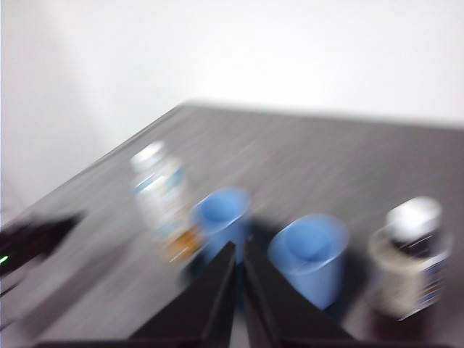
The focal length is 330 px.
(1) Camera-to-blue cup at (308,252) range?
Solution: 47.0 centimetres.
